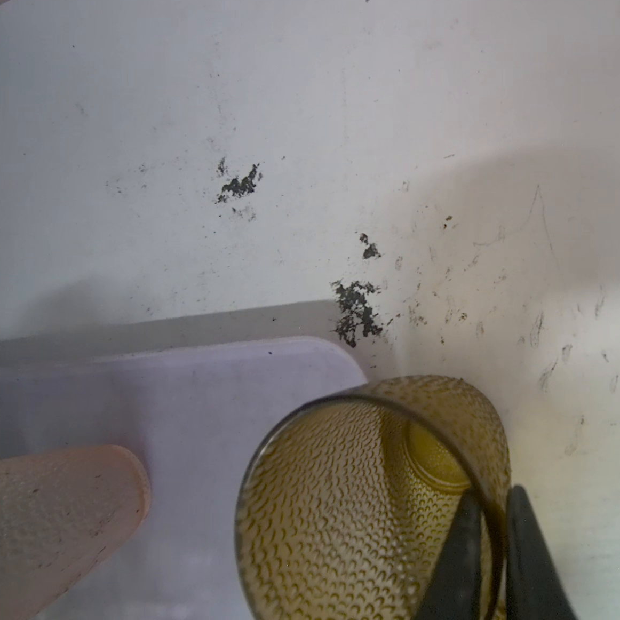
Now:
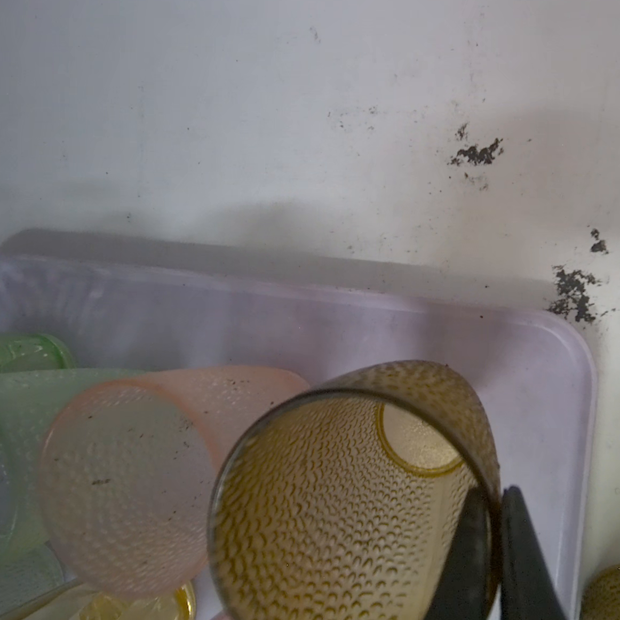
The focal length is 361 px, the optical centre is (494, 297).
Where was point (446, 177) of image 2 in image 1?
[217, 216]
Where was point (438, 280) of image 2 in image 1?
[229, 323]
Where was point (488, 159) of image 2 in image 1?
[250, 187]
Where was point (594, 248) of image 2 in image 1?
[366, 254]
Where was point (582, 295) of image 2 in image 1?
[365, 307]
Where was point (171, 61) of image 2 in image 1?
out of view
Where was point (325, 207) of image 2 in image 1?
[120, 275]
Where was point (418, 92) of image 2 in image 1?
[177, 138]
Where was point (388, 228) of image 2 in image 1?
[176, 282]
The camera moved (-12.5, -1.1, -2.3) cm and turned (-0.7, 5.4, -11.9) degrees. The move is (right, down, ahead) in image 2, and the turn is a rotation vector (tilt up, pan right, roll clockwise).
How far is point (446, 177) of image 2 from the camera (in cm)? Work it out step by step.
Same point in image 1: (217, 216)
Lens distortion: small, but non-square pixels can throw off triangulation
Depth ≈ 19.6 cm
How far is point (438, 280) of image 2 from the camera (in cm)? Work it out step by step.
Same point in image 1: (229, 323)
Lens distortion: small
Without the rotation = (229, 323) rotated by (0.7, -5.4, 11.9) degrees = (174, 257)
Parallax in x = 174 - 438 = -264 px
Pixels from centre = 174 - 494 = -320 px
Depth = (focal length × move right - pixels from centre × move ahead) / parallax = (361 × (-12.5) - (-320) × (-2.3)) / (-264) = (-4512.5 - 736) / (-264) = -5248.5 / (-264) = 19.9 cm
